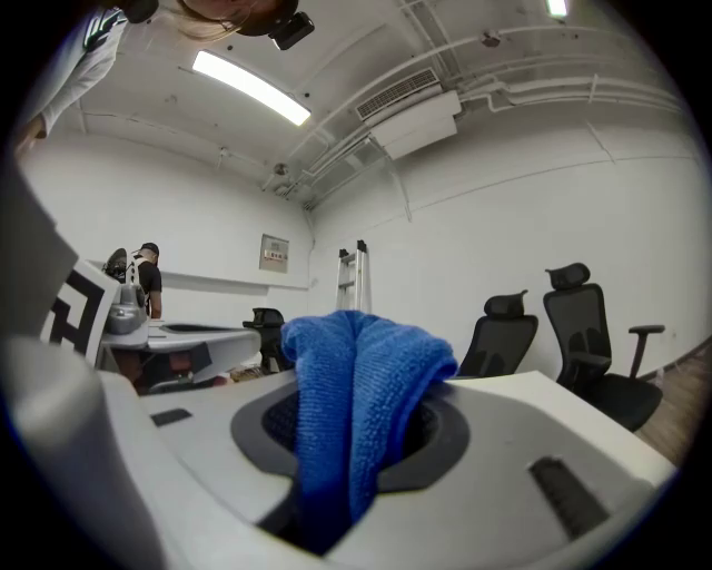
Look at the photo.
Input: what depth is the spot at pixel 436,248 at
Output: 169.7 cm
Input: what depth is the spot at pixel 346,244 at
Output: 256.6 cm
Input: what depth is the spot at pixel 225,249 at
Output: 189.2 cm
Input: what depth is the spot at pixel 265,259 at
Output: 235.1 cm
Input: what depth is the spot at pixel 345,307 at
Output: 228.4 cm
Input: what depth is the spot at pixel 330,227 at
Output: 284.9 cm
